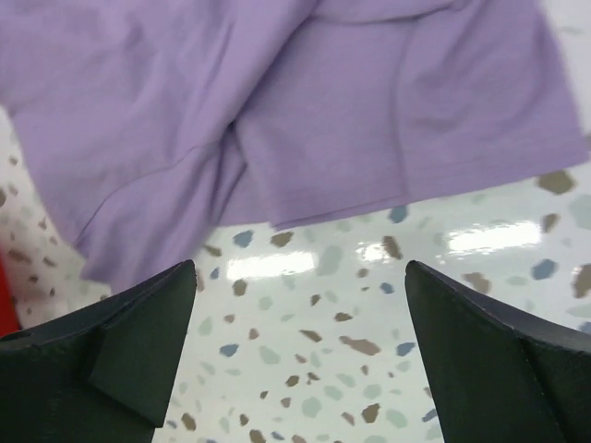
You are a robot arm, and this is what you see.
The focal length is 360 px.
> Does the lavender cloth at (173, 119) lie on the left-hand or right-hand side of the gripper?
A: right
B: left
B
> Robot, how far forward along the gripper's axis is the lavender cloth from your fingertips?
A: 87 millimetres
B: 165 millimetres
B
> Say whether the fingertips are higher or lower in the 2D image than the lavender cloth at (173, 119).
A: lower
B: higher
A
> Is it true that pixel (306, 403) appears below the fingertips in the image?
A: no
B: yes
B
